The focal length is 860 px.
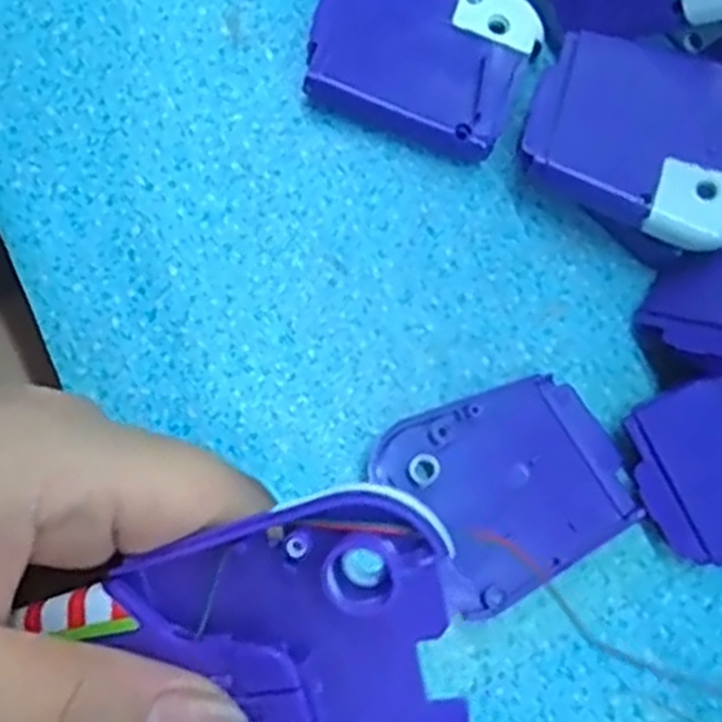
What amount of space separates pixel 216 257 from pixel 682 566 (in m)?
0.152

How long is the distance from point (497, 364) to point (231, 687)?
12.3 centimetres

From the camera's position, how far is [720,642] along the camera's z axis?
234 mm

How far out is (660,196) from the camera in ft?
0.741

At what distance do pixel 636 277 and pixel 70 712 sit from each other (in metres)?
0.187

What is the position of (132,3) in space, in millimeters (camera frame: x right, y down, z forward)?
(-67, -104, 248)

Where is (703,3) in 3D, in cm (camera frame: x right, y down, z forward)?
(8.8, -9.2, 22.2)

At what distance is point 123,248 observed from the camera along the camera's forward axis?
0.236m

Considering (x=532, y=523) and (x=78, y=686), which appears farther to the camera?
(x=532, y=523)

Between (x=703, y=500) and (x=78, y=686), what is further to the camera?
(x=703, y=500)

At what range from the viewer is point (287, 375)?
0.235 metres

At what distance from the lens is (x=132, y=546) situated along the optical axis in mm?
146

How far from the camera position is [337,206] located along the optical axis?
0.800ft

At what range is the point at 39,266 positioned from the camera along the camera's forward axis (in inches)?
9.13

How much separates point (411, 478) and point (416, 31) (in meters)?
0.125

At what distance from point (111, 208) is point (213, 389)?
0.192 feet

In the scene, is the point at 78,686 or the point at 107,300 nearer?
the point at 78,686

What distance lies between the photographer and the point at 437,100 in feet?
0.786

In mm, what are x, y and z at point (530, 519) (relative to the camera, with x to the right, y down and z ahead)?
(44, 42, 229)

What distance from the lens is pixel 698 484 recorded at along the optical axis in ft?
0.740

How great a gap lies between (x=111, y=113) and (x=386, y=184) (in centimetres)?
8.1
